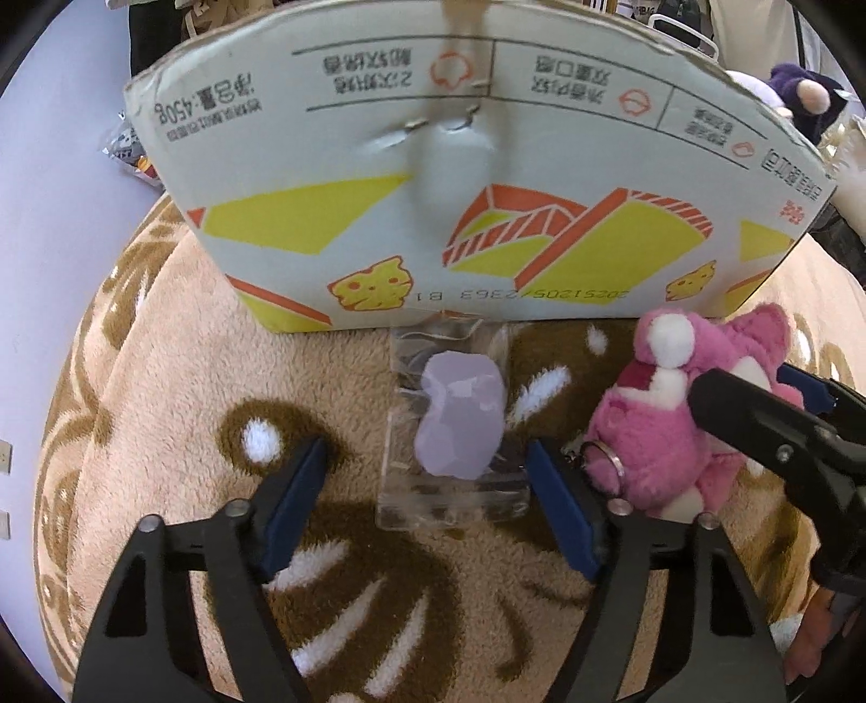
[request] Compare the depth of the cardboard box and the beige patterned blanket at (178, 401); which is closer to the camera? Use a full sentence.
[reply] Between the cardboard box and the beige patterned blanket, the one closer to the camera is the cardboard box.
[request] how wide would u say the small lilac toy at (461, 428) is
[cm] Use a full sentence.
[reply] The real-world width of the small lilac toy at (461, 428) is close to 2.5 cm.
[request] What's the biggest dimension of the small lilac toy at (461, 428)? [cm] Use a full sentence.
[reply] The actual length of the small lilac toy at (461, 428) is close to 4.1 cm.
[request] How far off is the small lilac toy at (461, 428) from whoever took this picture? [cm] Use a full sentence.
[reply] The small lilac toy at (461, 428) has a depth from the camera of 10.3 cm.
